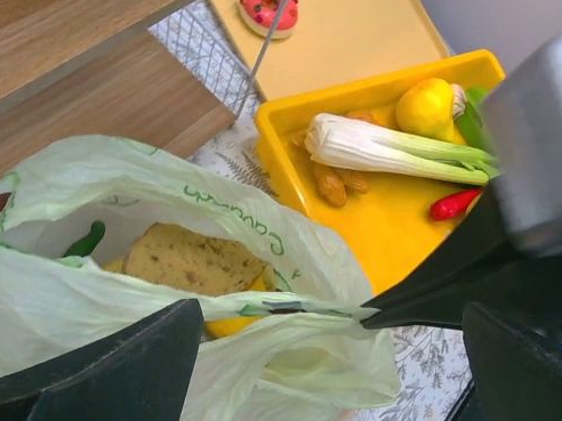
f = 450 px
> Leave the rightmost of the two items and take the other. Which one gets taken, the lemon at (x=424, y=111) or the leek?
The leek
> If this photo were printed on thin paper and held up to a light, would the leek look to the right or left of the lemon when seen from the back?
Right
